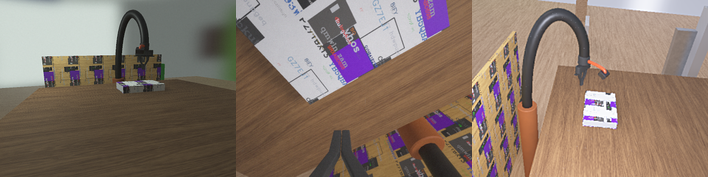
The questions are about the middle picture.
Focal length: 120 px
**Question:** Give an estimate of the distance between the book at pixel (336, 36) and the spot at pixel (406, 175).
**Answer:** 50.2cm

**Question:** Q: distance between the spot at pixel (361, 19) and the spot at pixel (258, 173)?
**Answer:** 44.4cm

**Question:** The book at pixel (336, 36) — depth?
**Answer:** 14.5cm

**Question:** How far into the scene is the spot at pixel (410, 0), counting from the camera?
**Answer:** 13.5cm

